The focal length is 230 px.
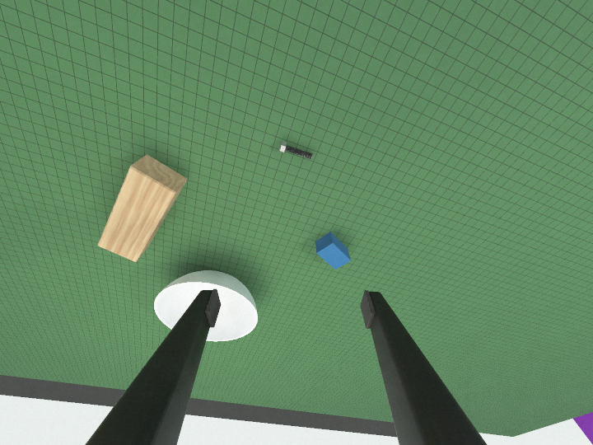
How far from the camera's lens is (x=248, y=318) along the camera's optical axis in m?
0.330

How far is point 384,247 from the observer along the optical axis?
0.295m

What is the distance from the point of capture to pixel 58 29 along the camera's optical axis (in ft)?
0.559

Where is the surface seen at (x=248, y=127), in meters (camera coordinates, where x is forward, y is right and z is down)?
(0.210, -0.043, -0.085)

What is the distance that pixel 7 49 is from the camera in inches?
6.98

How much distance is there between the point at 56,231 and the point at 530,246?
1.902 feet

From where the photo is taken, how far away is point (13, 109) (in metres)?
0.201

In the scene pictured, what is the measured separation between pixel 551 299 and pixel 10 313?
845 millimetres

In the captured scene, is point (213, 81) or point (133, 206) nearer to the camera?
point (213, 81)

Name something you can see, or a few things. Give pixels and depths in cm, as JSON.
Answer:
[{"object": "bowl", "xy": [231, 309], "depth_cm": 35.0}, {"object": "block", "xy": [333, 250], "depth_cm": 27.0}, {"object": "bolt", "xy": [294, 150], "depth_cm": 21.6}]

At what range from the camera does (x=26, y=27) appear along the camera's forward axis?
0.557ft

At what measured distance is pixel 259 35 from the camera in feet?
0.567

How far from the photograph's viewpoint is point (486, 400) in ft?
1.979

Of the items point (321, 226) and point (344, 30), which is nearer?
point (344, 30)

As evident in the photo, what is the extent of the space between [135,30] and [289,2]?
0.372 feet

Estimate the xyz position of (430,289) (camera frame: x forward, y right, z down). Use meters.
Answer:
(0.343, 0.196, 0.098)

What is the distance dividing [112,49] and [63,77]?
1.96 inches

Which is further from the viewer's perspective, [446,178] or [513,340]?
[513,340]
